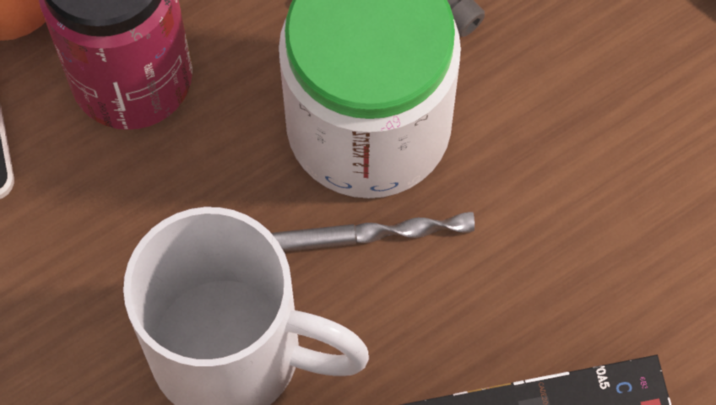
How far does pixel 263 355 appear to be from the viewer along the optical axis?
78.3 centimetres

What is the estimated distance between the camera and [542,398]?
821 mm

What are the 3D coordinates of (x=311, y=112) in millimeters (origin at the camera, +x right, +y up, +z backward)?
(-21, 41, -816)

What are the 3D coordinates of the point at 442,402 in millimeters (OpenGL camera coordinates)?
(39, -92, -821)

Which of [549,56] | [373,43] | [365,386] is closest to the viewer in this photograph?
[373,43]

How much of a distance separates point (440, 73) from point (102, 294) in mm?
209

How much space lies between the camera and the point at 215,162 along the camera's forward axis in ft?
2.971

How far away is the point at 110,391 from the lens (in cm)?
86.4

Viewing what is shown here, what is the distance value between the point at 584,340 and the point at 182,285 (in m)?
0.198

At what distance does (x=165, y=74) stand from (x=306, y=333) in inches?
6.34

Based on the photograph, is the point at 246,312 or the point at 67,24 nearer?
the point at 67,24

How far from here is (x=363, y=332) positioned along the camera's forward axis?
34.41 inches

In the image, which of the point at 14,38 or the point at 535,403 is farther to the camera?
the point at 14,38

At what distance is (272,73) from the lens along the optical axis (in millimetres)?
923

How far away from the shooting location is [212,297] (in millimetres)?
876

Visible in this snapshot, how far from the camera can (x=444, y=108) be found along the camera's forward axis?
83.4cm

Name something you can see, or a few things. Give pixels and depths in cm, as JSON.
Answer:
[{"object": "jar", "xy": [369, 90], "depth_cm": 79.7}, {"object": "mug", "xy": [224, 309], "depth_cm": 87.4}]

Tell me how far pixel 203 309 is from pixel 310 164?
0.089m
